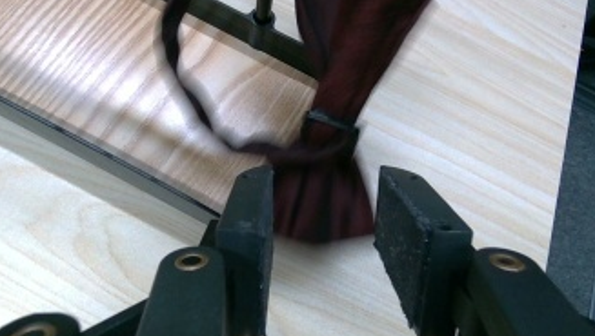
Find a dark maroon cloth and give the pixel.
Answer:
(344, 66)

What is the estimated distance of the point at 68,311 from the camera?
0.539 ft

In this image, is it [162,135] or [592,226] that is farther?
[592,226]

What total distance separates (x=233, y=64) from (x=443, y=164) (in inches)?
5.08

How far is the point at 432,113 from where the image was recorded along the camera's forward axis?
23.6 centimetres

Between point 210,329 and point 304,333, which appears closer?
point 210,329

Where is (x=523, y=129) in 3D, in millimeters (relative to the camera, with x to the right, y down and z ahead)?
(139, -24, 245)

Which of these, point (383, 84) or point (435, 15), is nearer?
point (383, 84)

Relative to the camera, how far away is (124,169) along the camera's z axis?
186 millimetres

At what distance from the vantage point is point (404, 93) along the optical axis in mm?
238

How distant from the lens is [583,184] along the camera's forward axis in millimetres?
1026

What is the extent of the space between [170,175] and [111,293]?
0.058 metres

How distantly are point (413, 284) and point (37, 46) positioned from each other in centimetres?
21.2

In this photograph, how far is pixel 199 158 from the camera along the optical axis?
0.192m

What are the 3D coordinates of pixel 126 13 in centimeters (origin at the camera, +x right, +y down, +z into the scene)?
(-9.2, -8.4, 21.3)

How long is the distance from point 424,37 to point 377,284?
0.162 metres

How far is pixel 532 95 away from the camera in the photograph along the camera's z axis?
257 millimetres

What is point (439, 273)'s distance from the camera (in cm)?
7.4
